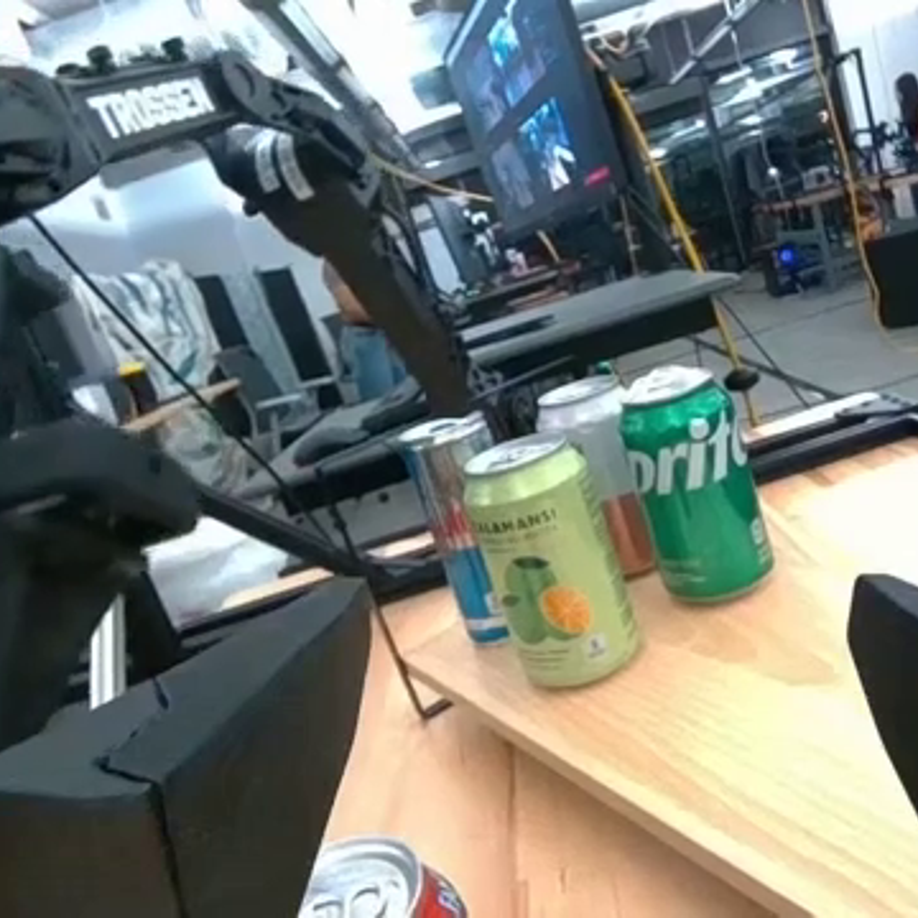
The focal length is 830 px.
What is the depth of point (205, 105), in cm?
46.3
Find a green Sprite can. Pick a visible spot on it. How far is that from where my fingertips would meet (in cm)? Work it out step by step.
Where the fingertips would meet: at (622, 604), depth ~ 10.9 cm
Green Sprite can: at (697, 485), depth ~ 44.6 cm
Forward = object depth - fingertip depth = 44.6 - 10.9 = 33.7 cm
Right of the fingertips ~ 7.3 cm
Down from the fingertips ~ -0.7 cm
Distance = sqrt(forward**2 + right**2 + down**2) = sqrt(33.7**2 + 7.3**2 + (-0.7)**2) = 34.5 cm
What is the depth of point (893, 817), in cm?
28.0
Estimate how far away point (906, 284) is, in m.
4.07
